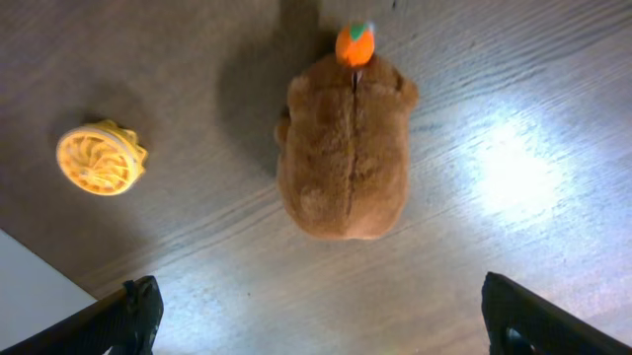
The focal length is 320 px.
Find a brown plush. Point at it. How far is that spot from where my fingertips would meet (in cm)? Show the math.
Where the fingertips would meet: pixel (312, 293), depth ~ 9.5 cm
Brown plush: pixel (341, 134), depth ~ 15.9 cm
Ahead = object depth - fingertip depth = 15.9 - 9.5 = 6.4 cm
Right of the fingertips ~ 1.4 cm
Down from the fingertips ~ -5.5 cm
Straight-line distance = sqrt(ahead**2 + right**2 + down**2) = sqrt(6.4**2 + 1.4**2 + (-5.5)**2) = 8.6 cm
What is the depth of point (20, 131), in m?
0.24
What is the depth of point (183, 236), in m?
0.28
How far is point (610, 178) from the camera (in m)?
0.26
